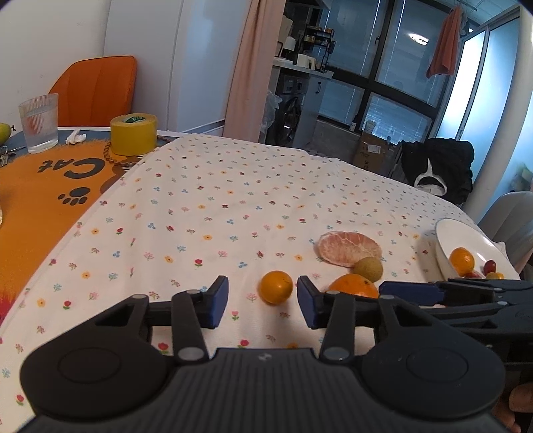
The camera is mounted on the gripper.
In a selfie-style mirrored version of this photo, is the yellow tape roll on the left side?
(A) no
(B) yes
A
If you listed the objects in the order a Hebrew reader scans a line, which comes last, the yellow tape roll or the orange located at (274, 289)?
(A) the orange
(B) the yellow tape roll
B
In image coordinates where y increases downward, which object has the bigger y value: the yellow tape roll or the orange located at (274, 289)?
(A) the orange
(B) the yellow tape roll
A
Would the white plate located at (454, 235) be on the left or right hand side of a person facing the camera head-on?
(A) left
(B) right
A
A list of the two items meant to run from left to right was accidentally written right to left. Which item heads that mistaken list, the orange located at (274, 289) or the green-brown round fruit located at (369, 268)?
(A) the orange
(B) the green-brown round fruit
B
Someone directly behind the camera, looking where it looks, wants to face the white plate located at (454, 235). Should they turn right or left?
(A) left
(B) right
B
